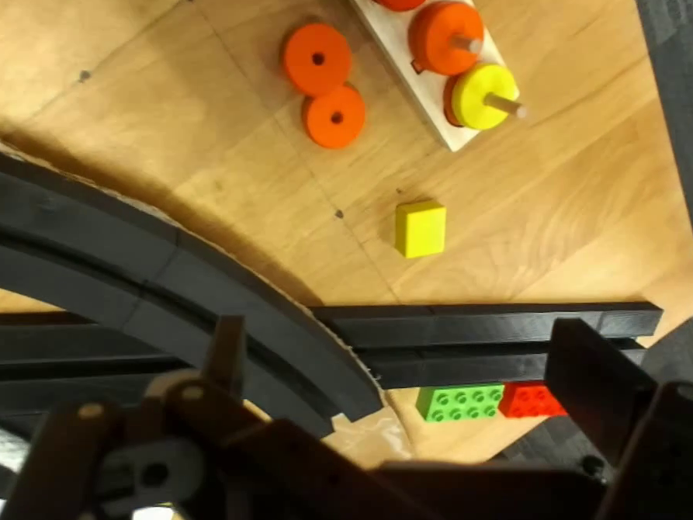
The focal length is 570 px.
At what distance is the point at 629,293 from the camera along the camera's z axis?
1.660 ft

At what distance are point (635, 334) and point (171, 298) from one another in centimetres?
40.4

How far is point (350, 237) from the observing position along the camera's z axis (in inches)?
14.93

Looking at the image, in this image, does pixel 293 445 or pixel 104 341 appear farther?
pixel 104 341

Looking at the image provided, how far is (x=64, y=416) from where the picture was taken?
10.1 centimetres

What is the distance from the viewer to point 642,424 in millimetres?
103

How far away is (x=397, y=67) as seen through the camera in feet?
1.071

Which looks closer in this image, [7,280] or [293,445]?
[293,445]

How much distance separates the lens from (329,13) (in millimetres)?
312

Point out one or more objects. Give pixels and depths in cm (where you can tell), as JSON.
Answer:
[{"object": "wooden platform", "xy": [432, 95], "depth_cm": 34.0}, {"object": "yellow block", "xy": [421, 229], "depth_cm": 37.7}, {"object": "yellow ring", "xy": [478, 93]}]

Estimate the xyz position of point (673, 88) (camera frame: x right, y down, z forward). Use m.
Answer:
(0.860, -0.454, 1.603)

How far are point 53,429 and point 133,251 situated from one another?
0.632ft

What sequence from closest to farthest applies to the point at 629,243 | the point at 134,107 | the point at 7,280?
the point at 7,280
the point at 134,107
the point at 629,243

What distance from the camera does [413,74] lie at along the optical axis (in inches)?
12.99

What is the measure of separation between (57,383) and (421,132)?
0.274 metres

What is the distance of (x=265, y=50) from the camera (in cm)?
30.8

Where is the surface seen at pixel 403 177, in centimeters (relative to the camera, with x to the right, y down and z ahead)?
(3.6, -5.3, 37.3)

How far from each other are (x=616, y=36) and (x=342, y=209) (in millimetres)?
209
